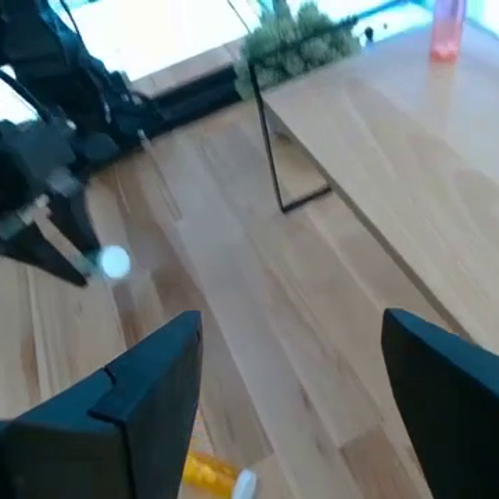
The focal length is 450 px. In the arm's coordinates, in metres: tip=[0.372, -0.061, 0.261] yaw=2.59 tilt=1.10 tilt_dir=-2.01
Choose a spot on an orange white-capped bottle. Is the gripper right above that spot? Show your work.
Orange white-capped bottle: at (452, 29)
Spot straight below the gripper: below the picture
Gap right in the picture ≈ 0.129 m
Gap up in the picture ≈ 0.304 m
Picture right, in the arm's axes = (cos(yaw), sin(yaw)) = (cos(2.59), sin(2.59)) = (-0.852, 0.524)
Picture up, in the arm's axes = (-sin(yaw), cos(yaw)) = (-0.524, -0.852)
Move = gap right × picture right + gap up × picture up = 0.129 × (-0.852, 0.524) + 0.304 × (-0.524, -0.852) = (-0.269, -0.191) m
New position = tip + move = (0.372, -0.061) + (-0.269, -0.191) = (0.103, -0.252) m
Distance to move = √((-0.269)² + (-0.191)²) = 0.330 m
Lined up (within 0.02 m)? 0.330 ≥ 0.02, so no
